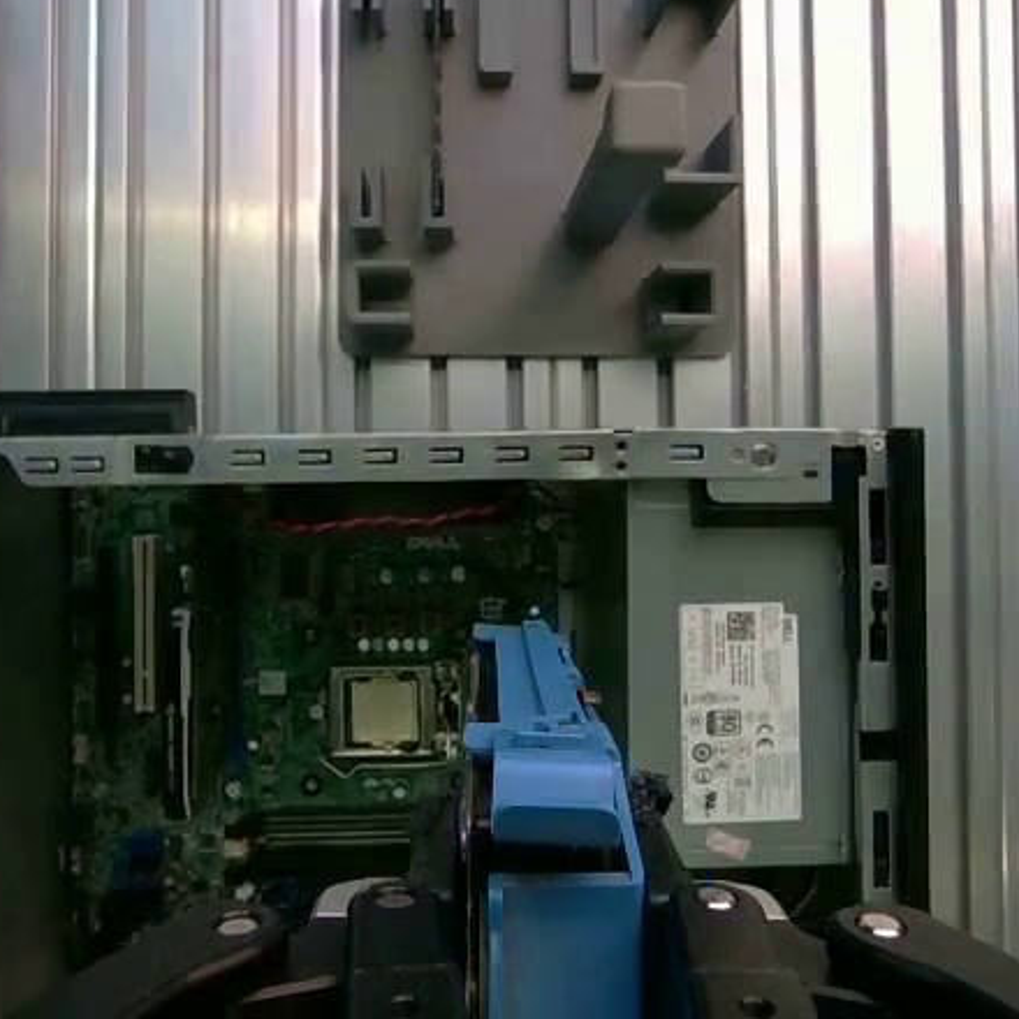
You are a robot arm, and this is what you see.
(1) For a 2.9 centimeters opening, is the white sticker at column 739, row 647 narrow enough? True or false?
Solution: False.
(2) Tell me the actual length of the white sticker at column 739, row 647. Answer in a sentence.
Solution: Measured along its longest side, the white sticker at column 739, row 647 is about 7.6 centimeters.
